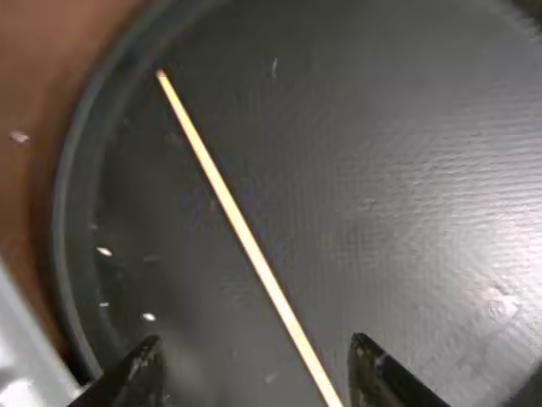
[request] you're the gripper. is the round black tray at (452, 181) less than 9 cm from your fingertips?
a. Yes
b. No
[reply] b.
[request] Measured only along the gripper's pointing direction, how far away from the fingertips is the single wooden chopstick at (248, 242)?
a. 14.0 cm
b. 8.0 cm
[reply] a.
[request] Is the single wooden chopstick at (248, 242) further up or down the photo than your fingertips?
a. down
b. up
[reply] b.
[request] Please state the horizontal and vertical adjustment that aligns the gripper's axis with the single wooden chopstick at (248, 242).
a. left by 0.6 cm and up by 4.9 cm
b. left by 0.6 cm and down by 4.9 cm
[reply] b.
